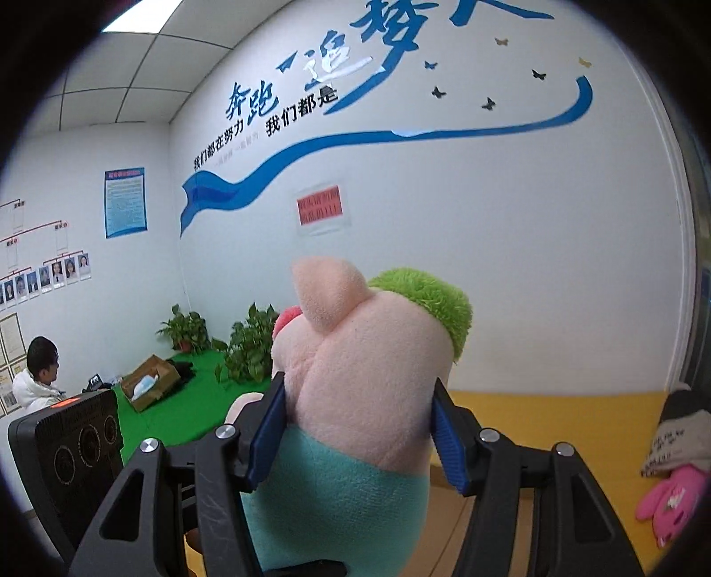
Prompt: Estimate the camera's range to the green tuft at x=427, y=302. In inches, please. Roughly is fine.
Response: 5in

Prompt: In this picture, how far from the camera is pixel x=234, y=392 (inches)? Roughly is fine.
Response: 46in

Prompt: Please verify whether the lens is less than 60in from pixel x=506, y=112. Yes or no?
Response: yes

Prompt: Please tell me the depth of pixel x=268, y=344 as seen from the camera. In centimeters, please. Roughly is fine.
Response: 121cm

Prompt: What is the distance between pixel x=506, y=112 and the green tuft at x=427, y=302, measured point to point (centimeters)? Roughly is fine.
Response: 89cm

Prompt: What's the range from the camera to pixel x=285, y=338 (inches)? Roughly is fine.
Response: 5in

